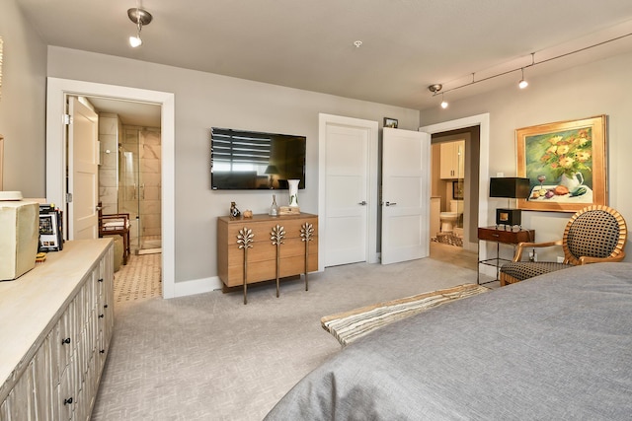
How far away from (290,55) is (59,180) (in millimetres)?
2420

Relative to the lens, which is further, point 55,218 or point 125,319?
point 125,319

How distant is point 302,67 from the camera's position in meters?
3.25

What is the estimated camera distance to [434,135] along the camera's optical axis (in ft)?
19.5

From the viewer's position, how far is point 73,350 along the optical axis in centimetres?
120

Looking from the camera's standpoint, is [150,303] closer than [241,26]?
No

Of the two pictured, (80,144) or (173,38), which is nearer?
(173,38)

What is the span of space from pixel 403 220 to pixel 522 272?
2179 mm

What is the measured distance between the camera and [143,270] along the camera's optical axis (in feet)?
14.3

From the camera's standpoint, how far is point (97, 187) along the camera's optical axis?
3891 millimetres

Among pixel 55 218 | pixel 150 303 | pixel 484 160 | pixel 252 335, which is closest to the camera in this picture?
pixel 55 218

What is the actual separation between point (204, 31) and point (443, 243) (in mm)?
5967

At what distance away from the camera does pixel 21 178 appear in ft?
7.32

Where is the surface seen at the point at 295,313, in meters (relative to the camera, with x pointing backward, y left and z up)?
(-2.88, 0.19, -0.96)

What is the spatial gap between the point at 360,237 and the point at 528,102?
2.70 metres

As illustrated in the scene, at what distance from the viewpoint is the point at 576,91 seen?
10.6 ft

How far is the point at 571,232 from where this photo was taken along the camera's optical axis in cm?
296

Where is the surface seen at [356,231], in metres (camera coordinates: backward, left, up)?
(-4.66, -0.62, -0.31)

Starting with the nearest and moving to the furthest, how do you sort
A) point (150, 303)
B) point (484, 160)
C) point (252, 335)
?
point (252, 335) → point (150, 303) → point (484, 160)

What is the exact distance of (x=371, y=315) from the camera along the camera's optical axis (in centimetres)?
167

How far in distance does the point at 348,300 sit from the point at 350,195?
1.78 metres

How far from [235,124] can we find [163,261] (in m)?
1.71

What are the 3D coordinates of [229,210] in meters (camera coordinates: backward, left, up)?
(-3.58, 1.01, 0.00)
